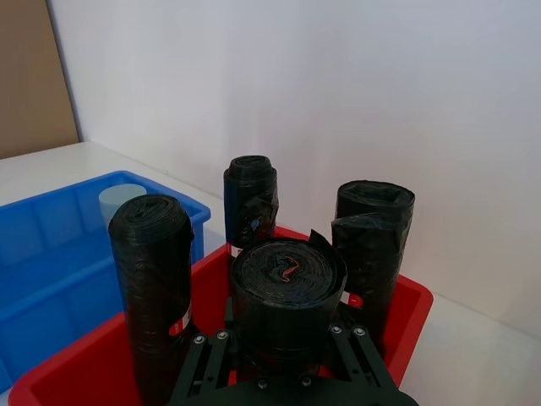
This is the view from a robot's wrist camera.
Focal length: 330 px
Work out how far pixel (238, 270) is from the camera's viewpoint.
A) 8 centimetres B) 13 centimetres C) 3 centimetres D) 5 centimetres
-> B) 13 centimetres
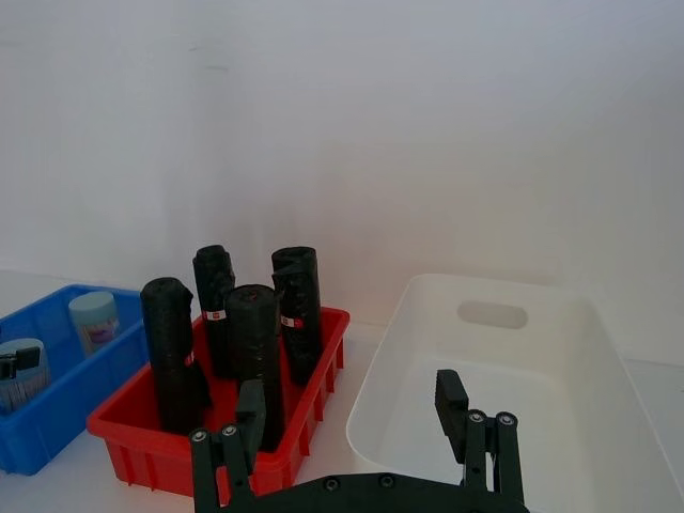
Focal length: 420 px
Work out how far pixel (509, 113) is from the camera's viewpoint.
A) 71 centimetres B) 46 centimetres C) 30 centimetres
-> B) 46 centimetres
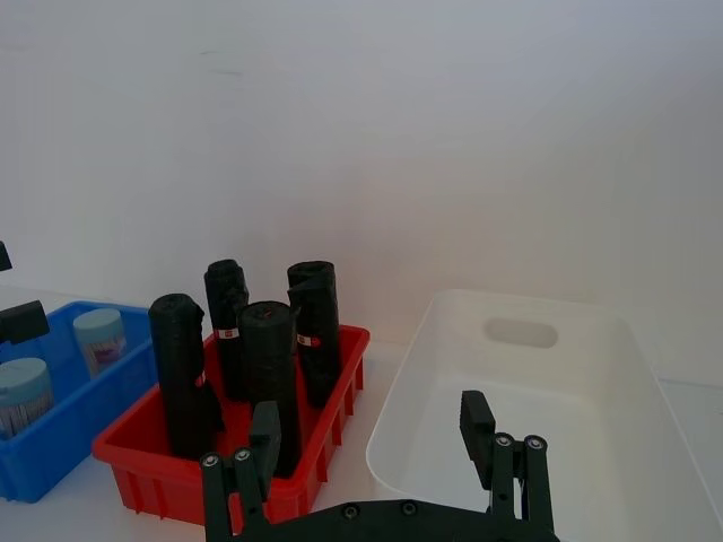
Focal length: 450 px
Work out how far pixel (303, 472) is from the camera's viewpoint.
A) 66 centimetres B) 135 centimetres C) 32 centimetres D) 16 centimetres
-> C) 32 centimetres
